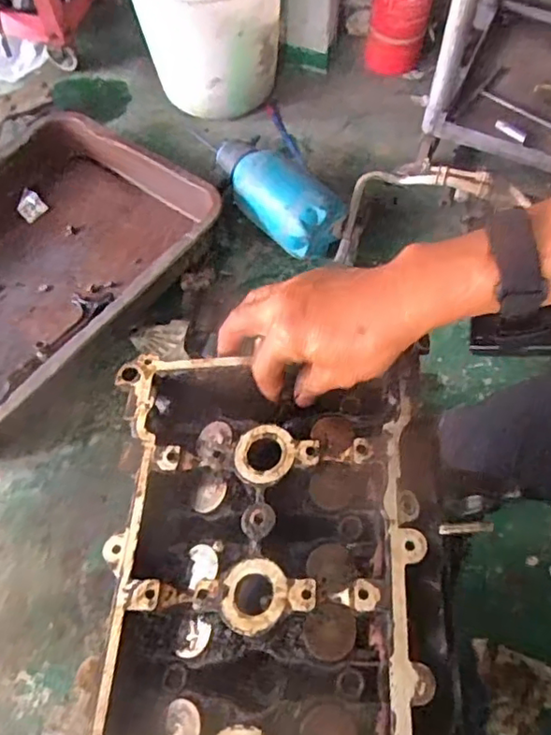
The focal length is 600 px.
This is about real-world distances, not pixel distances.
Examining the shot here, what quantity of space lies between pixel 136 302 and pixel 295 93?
0.590m

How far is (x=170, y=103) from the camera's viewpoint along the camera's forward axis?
4.184ft

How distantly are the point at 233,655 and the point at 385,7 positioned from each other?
4.198ft

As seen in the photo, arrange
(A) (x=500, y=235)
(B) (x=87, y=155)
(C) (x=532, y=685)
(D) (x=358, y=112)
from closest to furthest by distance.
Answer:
(A) (x=500, y=235) < (C) (x=532, y=685) < (B) (x=87, y=155) < (D) (x=358, y=112)

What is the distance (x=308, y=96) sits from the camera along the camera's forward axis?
4.078 feet

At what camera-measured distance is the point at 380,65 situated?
1.315m

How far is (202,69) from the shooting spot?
113.2 centimetres

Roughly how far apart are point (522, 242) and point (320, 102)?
1.061 m

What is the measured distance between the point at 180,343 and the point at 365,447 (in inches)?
26.14

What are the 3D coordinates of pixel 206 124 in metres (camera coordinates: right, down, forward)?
(-0.136, -0.500, 1.238)

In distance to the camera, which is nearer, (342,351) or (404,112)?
(342,351)

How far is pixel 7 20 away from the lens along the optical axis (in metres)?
1.194

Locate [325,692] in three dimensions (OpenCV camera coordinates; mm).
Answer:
(29, 181, 333)

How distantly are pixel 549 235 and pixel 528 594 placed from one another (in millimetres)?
687

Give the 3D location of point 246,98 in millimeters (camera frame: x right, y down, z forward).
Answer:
(-52, -541, 1202)

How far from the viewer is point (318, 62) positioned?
4.164ft

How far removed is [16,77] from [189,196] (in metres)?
0.520

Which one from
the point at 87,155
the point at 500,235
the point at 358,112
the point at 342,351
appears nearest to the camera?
the point at 500,235

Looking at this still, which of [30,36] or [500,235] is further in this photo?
[30,36]

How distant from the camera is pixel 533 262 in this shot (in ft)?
1.036

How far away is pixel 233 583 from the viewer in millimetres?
359

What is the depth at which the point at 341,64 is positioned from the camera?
1286mm
